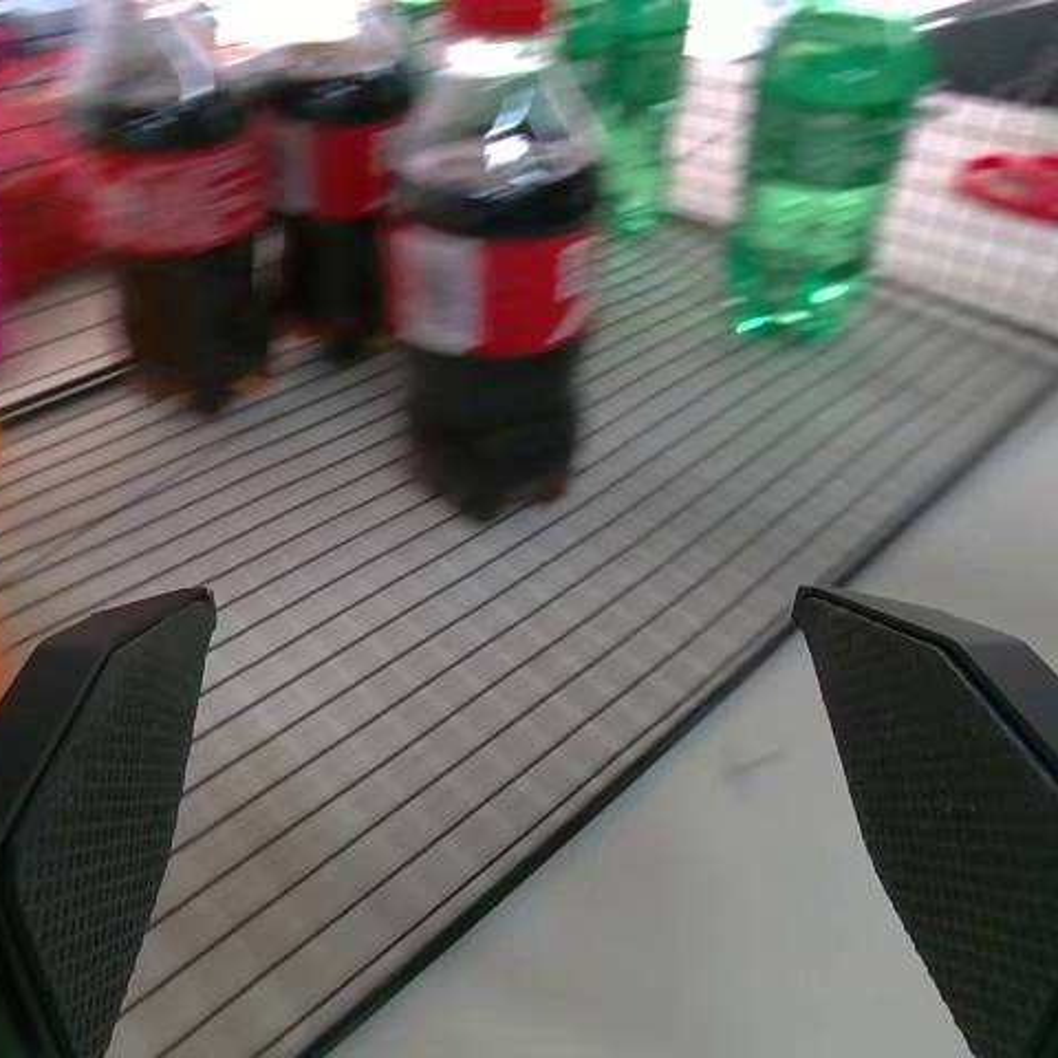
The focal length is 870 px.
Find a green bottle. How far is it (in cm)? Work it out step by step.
Location: (849, 67)
Opposite edges: (749, 148), (888, 192)
Apparent size = sqrt((888 - 749)^2 + (192 - 148)^2) = 146 px
Actual size: about 5.3 cm
Distance = focal length * actual size / apparent size = 870 * 5.3 / 146 = 31.6 cm
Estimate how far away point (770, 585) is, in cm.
26.1
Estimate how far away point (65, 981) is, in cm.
6.4
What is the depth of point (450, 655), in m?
0.244
